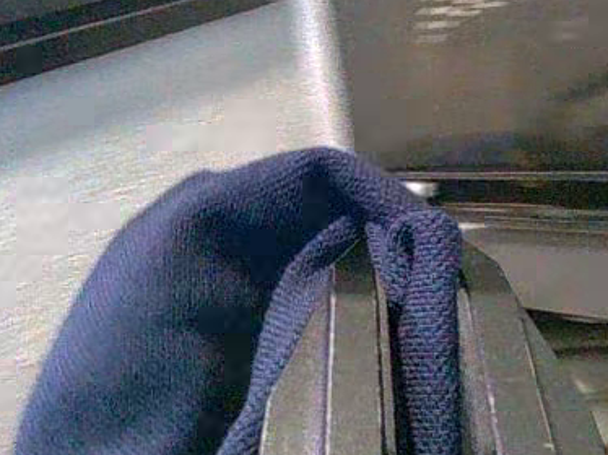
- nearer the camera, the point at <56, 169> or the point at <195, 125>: point at <56, 169>
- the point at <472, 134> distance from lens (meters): 0.45
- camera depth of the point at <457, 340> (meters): 0.08
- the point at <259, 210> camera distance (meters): 0.10
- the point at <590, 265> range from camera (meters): 0.41
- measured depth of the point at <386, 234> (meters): 0.10
